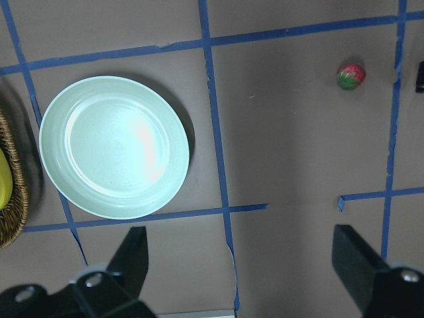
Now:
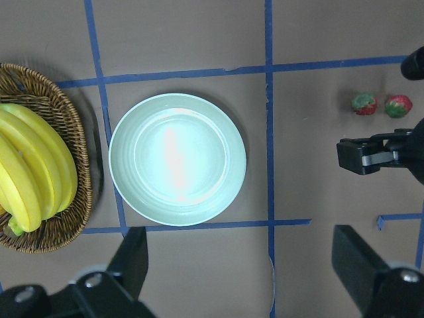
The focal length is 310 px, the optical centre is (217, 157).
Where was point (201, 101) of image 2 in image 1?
[132, 83]
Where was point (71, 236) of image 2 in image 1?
[12, 236]
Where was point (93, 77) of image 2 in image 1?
[16, 64]
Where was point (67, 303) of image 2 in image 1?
on the gripper
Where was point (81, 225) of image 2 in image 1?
[20, 224]
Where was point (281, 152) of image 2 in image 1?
[229, 134]
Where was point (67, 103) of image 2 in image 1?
out of view
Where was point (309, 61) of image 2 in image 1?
[249, 32]
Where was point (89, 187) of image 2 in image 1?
[22, 184]
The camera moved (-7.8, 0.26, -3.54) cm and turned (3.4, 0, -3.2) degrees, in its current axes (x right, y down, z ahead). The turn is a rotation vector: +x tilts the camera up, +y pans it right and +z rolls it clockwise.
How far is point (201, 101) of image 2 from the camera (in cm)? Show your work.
Same point in image 1: (132, 83)
Lens distortion: small
Corrected for the turn = (132, 83) rotated by (-3.4, 0, 3.2) degrees = (137, 98)
Parallax in x = 137 - 201 = -64 px
Pixels from centre = 137 - 217 = -80 px
Depth = (focal length * move right - pixels from centre * move ahead) / parallax = (310 * (-7.8) - (-80) * (-3.54)) / (-64) = (-2418 - 283.2) / (-64) = -2701.2 / (-64) = 42.2 cm
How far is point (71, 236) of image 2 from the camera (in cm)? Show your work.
Same point in image 1: (12, 236)
Lens distortion: small
Corrected for the turn = (12, 236) rotated by (-3.4, 0, 3.2) degrees = (4, 244)
Parallax in x = 4 - 71 = -67 px
Pixels from centre = 4 - 217 = -213 px
Depth = (focal length * move right - pixels from centre * move ahead) / parallax = (310 * (-7.8) - (-213) * (-3.54)) / (-67) = (-2418 - 754.02) / (-67) = -3172.02 / (-67) = 47.3 cm
